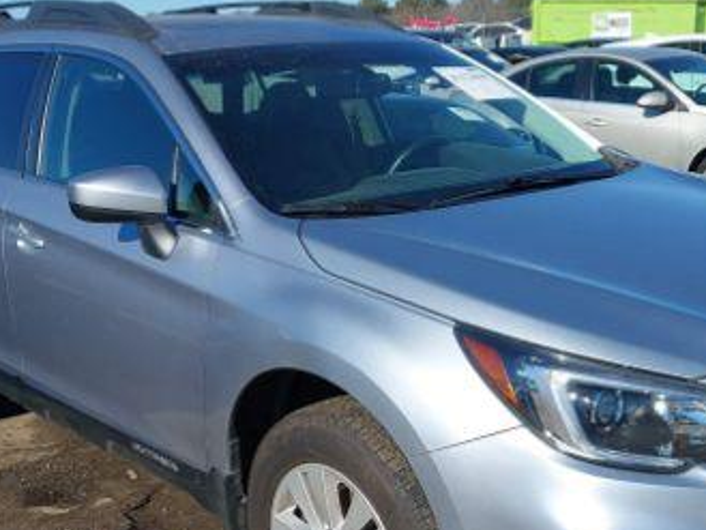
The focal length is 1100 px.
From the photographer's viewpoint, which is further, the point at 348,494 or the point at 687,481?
the point at 348,494

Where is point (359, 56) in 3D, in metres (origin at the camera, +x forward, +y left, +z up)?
(3.95, -0.02, 0.74)

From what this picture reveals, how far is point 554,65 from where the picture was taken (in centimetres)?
1111

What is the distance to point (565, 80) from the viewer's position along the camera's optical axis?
1100 centimetres

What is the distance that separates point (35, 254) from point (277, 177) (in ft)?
3.63

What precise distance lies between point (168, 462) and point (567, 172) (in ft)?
5.29

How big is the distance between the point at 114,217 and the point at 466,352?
1216 millimetres

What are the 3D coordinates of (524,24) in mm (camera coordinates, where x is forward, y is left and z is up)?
(51349, -7992, 11145)

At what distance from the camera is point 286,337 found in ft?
9.26

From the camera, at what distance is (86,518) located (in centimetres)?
413

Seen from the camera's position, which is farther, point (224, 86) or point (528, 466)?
point (224, 86)

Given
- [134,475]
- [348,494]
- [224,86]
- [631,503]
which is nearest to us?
[631,503]

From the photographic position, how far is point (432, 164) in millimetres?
3583

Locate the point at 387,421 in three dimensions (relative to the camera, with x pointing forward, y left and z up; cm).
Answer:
(254, -8, -37)

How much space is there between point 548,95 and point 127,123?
8118 mm

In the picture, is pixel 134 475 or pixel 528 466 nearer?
pixel 528 466

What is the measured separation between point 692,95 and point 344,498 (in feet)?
27.2

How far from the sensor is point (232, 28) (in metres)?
3.94

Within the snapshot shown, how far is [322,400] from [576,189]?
1.15m

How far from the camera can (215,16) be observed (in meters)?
4.23

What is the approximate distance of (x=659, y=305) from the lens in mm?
2547

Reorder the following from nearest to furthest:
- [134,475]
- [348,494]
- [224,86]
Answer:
[348,494] < [224,86] < [134,475]

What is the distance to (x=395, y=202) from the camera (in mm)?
3203
